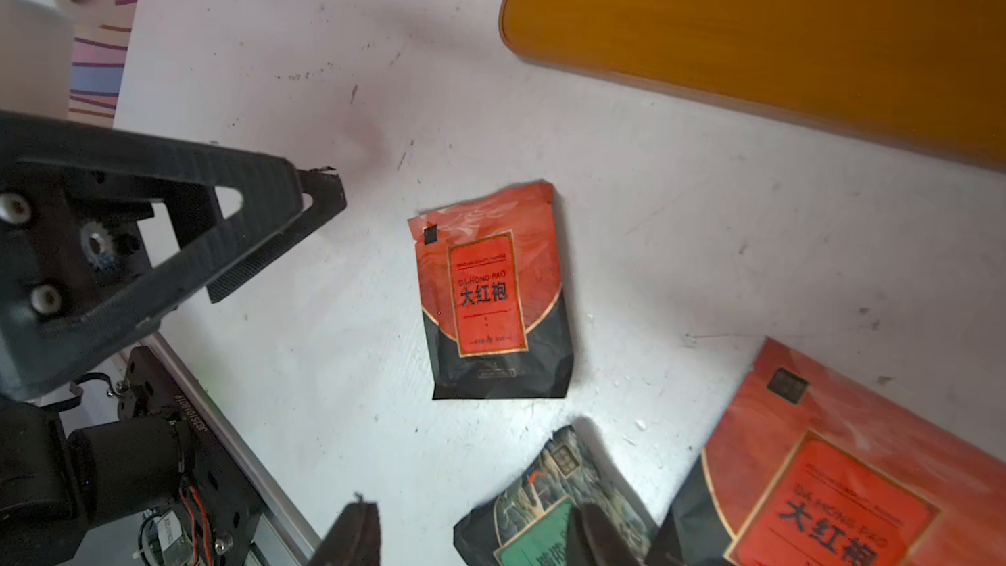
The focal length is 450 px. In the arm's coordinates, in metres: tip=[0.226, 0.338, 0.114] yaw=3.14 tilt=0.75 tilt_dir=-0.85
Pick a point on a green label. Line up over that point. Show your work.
Green label: pixel (531, 558)
Going straight down, the gripper lands at: (618, 425)
Error right in the picture ≈ -0.036 m
Error up in the picture ≈ -0.056 m
Picture right, in the arm's axes = (cos(yaw), sin(yaw)) = (cos(3.14), sin(3.14)) = (-1.000, 0.002)
Picture up, in the arm's axes = (-sin(yaw), cos(yaw)) = (-0.002, -1.000)
Move = error right × picture right + error up × picture up = -0.036 × (-1.000, 0.002) + (-0.056) × (-0.002, -1.000) = (0.036, 0.056) m
Target = tip + move = (0.226, 0.338) + (0.036, 0.056) = (0.262, 0.394) m
Length of the move = √(0.036² + 0.056²) = 0.067 m
Lined up already (within 0.02 m)? 0.067 ≥ 0.02, so no
